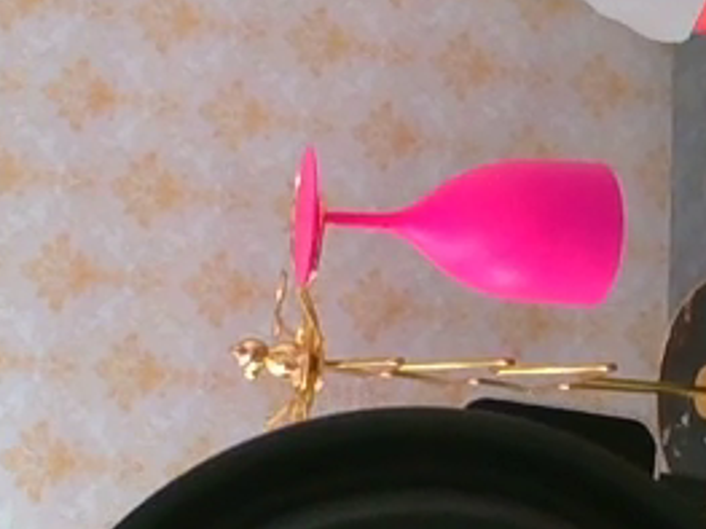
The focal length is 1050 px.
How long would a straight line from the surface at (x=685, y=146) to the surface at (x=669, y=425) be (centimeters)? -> 22.1 centimeters
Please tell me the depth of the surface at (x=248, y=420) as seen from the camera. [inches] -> 32.0 inches
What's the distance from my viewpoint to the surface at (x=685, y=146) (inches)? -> 31.8 inches
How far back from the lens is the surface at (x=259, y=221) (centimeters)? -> 84.4 centimeters
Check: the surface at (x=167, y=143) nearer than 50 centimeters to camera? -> No
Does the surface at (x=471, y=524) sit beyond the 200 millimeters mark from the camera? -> No
